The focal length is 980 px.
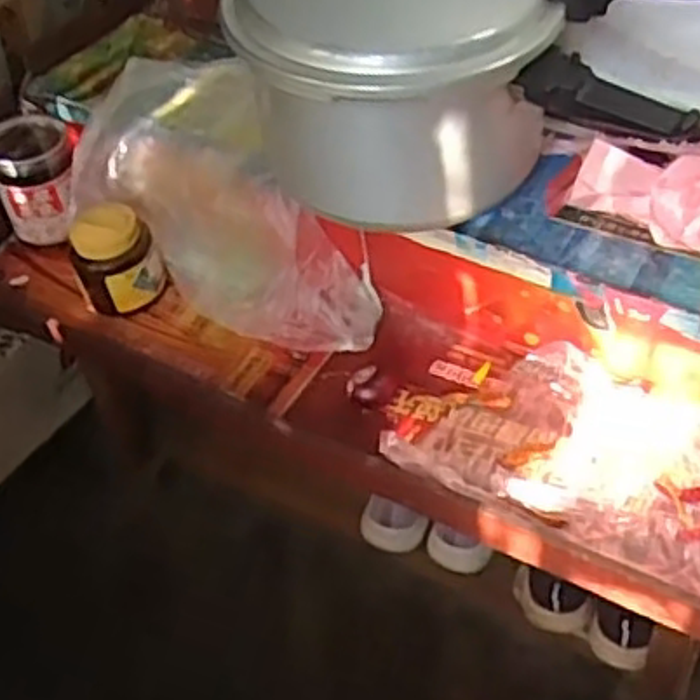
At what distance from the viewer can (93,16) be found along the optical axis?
120.0 cm

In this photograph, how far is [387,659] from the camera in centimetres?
127.1

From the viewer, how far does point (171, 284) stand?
3.497ft

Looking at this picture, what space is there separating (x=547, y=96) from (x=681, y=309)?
20.7 centimetres

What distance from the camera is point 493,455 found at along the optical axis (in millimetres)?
868

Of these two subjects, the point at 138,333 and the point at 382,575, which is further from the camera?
the point at 382,575

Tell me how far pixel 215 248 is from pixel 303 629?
20.72 inches

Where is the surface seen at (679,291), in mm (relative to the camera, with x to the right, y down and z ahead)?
(276, -48, 790)

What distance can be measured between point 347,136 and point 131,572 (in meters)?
0.741

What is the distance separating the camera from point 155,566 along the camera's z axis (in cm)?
130.5

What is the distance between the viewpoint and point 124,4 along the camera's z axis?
1.199m

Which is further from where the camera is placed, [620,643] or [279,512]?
[279,512]

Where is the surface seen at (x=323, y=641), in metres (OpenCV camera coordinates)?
(-0.029, 0.361, 1.279)

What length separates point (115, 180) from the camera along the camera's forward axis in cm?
102.9

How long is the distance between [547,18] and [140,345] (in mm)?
515

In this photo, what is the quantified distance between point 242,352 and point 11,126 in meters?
0.370

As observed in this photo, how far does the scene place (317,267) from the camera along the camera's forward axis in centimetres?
99.7

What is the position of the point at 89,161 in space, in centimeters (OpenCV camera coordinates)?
(-26.6, -19.6, 102.9)

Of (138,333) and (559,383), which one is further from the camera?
(138,333)

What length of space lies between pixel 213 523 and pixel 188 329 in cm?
37.8

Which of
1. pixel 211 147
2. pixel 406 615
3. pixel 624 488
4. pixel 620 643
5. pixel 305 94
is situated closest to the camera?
pixel 305 94

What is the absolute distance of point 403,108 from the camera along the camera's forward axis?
74.0 cm

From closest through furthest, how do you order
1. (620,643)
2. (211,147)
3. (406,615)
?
(211,147)
(620,643)
(406,615)
